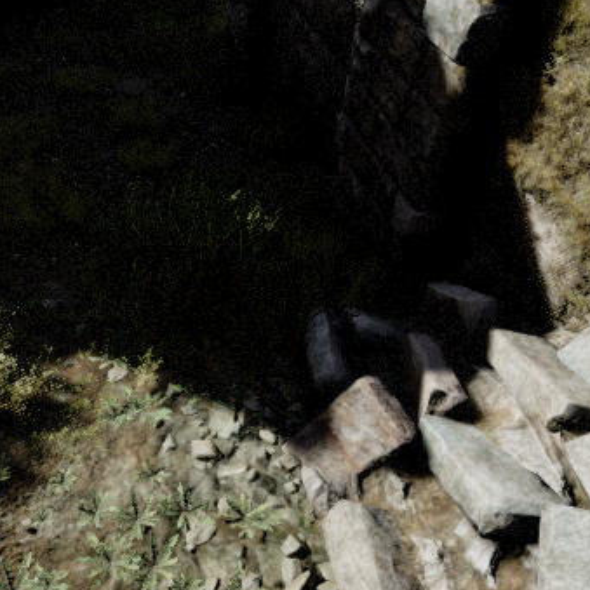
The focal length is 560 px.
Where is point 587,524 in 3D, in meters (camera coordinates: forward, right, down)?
(1.96, 0.89, 0.72)

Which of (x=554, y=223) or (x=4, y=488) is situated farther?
(x=554, y=223)

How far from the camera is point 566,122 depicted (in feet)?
9.64

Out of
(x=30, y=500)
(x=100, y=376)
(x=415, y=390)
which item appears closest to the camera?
(x=30, y=500)

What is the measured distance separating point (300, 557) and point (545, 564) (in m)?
0.92

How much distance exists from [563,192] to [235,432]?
2.07 m

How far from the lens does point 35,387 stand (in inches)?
113

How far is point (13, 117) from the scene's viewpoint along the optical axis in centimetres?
647

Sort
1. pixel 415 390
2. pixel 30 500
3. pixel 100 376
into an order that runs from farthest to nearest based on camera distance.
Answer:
pixel 100 376, pixel 415 390, pixel 30 500

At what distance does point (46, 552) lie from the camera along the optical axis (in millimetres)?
2255

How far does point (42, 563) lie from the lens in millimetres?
2217

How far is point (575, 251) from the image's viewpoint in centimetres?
306

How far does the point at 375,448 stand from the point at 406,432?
0.16 metres

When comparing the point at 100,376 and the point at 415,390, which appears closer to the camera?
the point at 415,390

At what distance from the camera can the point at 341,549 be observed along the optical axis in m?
2.29

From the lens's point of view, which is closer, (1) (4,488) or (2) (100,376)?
(1) (4,488)

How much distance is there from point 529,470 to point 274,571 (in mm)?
1113

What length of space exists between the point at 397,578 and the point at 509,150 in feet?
7.66

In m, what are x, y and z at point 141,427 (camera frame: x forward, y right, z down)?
(2.89, -0.83, 0.70)

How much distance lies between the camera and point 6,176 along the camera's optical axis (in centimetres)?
522

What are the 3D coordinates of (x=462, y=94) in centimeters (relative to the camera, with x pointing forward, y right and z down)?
(329, 91, -114)

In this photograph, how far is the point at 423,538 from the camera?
2.37 m

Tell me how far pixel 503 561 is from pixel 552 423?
0.66m
